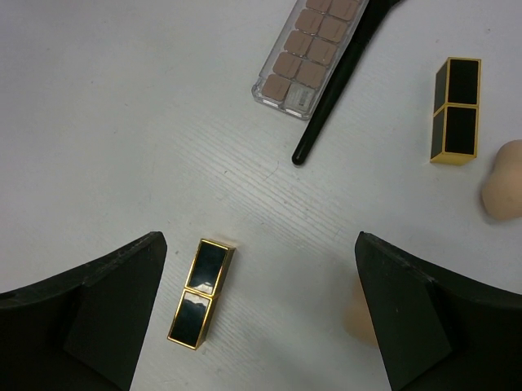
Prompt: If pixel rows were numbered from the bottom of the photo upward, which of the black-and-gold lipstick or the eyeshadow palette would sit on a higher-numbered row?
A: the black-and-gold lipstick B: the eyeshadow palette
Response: B

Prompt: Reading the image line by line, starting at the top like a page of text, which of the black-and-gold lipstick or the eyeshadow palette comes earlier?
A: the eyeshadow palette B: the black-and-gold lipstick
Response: A

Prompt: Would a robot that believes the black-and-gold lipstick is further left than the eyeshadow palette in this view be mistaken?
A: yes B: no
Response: B

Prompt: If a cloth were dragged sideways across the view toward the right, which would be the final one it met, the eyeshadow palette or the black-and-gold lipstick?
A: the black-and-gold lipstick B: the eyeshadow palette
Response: B

